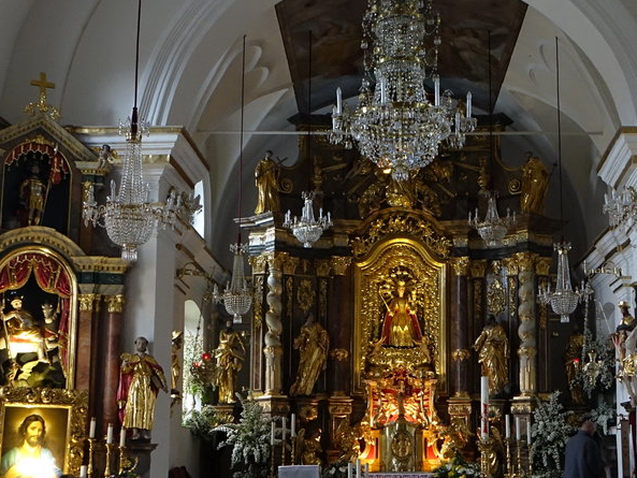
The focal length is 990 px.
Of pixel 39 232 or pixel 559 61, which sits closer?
pixel 39 232

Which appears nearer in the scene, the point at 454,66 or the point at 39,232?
the point at 39,232

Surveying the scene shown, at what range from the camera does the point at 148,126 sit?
12.7 m

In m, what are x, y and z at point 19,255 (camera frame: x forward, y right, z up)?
(11.95, -3.50, -0.20)

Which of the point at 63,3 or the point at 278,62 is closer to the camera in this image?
the point at 63,3

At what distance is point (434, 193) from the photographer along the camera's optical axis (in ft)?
62.4

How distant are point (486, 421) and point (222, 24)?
6.26m

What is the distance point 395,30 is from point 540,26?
8.43 metres

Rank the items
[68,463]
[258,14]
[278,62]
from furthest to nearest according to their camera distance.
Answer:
1. [278,62]
2. [258,14]
3. [68,463]

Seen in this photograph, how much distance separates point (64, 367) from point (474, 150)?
1013 centimetres

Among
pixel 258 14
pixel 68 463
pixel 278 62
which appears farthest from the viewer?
pixel 278 62

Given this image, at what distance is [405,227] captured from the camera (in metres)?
18.6

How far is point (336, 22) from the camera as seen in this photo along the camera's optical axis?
55.5 feet

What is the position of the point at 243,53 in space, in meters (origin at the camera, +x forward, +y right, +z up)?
(15.87, -1.16, 2.91)

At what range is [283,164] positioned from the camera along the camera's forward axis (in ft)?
65.6

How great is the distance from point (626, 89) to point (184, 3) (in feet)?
19.3

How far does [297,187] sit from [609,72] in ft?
24.9

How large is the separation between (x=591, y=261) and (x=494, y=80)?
152 inches

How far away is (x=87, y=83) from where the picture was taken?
13.0m

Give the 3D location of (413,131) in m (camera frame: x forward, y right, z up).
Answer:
(8.37, 0.80, 0.90)

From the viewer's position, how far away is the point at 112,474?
1157cm

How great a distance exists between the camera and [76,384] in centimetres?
1193

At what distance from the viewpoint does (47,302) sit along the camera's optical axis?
40.1 feet
